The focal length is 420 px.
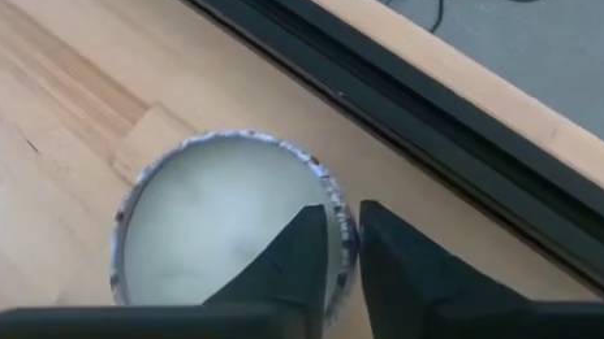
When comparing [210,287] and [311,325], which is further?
[210,287]

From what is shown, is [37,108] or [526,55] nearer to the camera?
[37,108]

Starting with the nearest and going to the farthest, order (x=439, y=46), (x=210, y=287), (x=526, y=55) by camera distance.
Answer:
(x=210, y=287) < (x=439, y=46) < (x=526, y=55)

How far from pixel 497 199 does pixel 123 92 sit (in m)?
0.131

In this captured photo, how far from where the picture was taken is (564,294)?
0.126 metres

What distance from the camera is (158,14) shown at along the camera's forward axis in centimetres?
15.8

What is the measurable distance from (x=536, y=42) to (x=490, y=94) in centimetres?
102.2

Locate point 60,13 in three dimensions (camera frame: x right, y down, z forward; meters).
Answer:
(-0.096, -0.062, 0.163)

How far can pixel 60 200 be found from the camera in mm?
149

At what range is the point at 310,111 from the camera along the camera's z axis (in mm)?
145

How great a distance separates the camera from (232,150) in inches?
4.87

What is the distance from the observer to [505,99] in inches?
5.41

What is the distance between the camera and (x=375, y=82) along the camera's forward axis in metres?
0.126

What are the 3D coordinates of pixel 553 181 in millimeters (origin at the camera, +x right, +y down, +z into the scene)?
(69, 3, 114)

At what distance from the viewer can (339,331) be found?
13.1 centimetres

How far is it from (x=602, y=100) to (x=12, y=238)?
3.714ft

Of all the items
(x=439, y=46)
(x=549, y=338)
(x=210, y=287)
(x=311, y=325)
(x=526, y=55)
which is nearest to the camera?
(x=549, y=338)

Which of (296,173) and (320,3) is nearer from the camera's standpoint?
(296,173)

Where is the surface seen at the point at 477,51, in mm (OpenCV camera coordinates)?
(421, -286, 995)

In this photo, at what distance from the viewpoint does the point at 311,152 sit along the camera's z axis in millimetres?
142

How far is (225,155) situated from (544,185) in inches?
3.55

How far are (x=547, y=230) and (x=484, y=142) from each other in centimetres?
2.9

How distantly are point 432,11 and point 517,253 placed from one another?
101.5 cm
